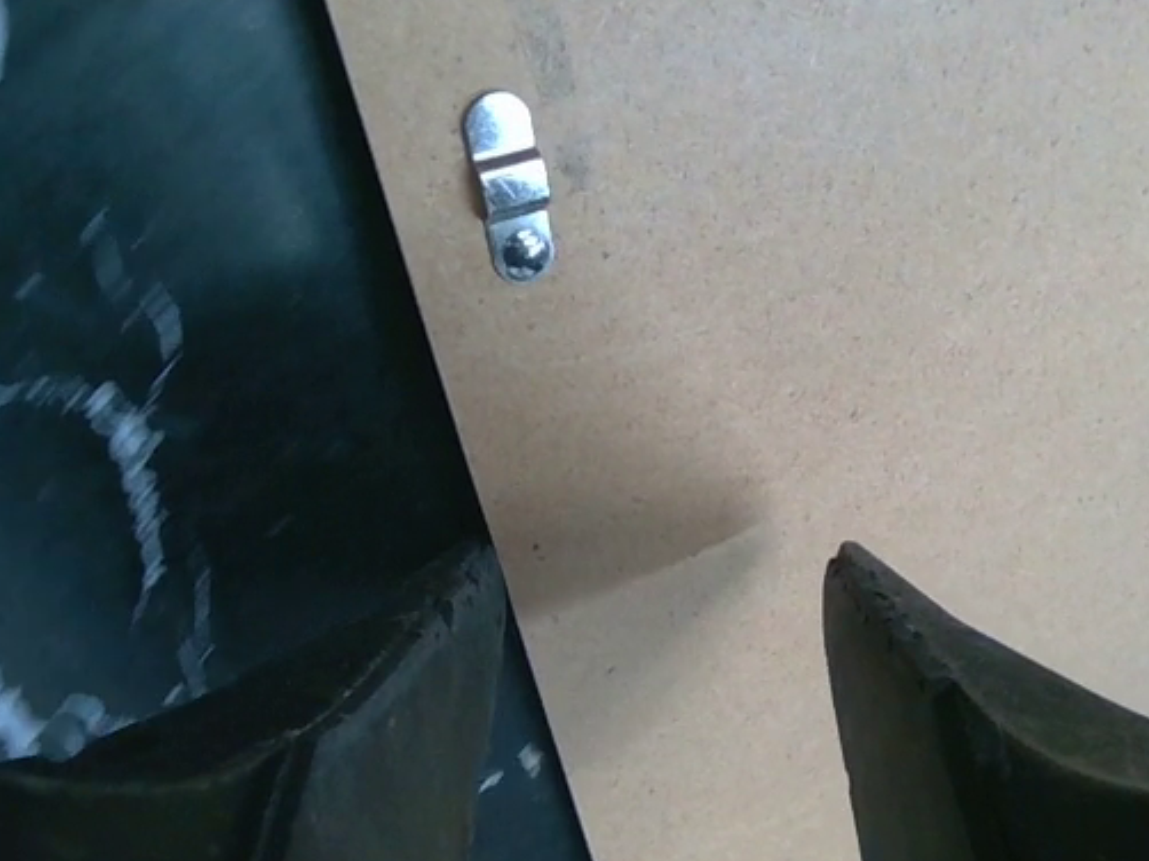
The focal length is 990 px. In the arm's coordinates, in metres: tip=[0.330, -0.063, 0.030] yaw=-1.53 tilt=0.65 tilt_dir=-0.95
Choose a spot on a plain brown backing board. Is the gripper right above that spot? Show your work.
Plain brown backing board: at (1104, 193)
Going straight down, the gripper lands at: (639, 533)
Offset right in the image: about 0.088 m
Offset up in the image: about 0.041 m
Image right, in the arm's axes = (cos(yaw), sin(yaw)) = (cos(-1.53), sin(-1.53)) = (0.041, -0.999)
Image up, in the arm's axes = (-sin(yaw), cos(yaw)) = (0.999, 0.041)
Move = offset right * image right + offset up * image up = 0.088 * (0.041, -0.999) + 0.041 * (0.999, 0.041) = (0.045, -0.086) m
Goal = tip + move = (0.330, -0.063) + (0.045, -0.086) = (0.375, -0.149) m
Distance to move = sqrt(0.045^2 + (-0.086)^2) = 0.097 m
Lined up (within 0.02 m)? 0.097 >= 0.02, so no
